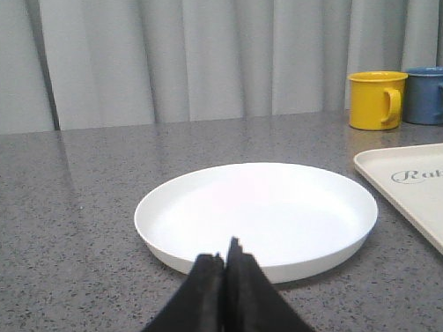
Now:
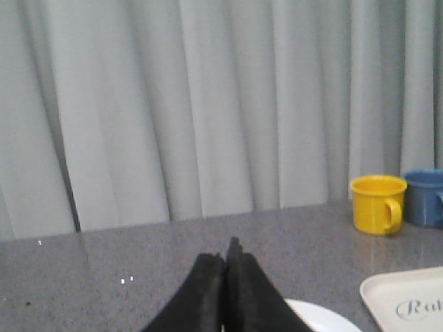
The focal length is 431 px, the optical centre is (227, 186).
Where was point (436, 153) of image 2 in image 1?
[438, 62]
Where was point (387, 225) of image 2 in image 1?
[385, 116]
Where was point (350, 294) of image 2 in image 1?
[342, 168]
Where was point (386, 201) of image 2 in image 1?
[385, 88]
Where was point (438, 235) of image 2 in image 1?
[437, 130]
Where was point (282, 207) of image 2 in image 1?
[274, 113]
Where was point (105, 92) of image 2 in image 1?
out of view
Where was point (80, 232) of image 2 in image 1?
[59, 130]
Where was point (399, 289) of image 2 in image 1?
[395, 163]
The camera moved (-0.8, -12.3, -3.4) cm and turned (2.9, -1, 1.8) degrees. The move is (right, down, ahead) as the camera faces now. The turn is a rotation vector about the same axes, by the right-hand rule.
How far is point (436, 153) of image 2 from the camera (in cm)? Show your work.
In image 1: (438, 62)
Lens distortion: small
Without the rotation = (438, 62) rotated by (-2.9, 1, -1.8) degrees = (441, 78)
Parallax in y = 78 - 153 = -75 px
Pixels from centre = 78 - 186 = -108 px
Depth = (focal length * move down - pixels from centre * move ahead) / parallax = (431 * (-12.3) - (-108) * (-3.4)) / (-75) = (-5301.3 - 367.2) / (-75) = -5668.5 / (-75) = 75.6 cm
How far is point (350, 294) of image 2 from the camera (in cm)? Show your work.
In image 1: (342, 168)
Lens distortion: small
Without the rotation = (342, 168) rotated by (-2.9, 1, -1.8) degrees = (350, 186)
Parallax in y = 186 - 294 = -108 px
Pixels from centre = 186 - 186 = 0 px
Depth = (focal length * move down - pixels from centre * move ahead) / parallax = (431 * (-12.3) - 0 * (-3.4)) / (-108) = (-5301.3 - 0) / (-108) = -5301.3 / (-108) = 49.1 cm
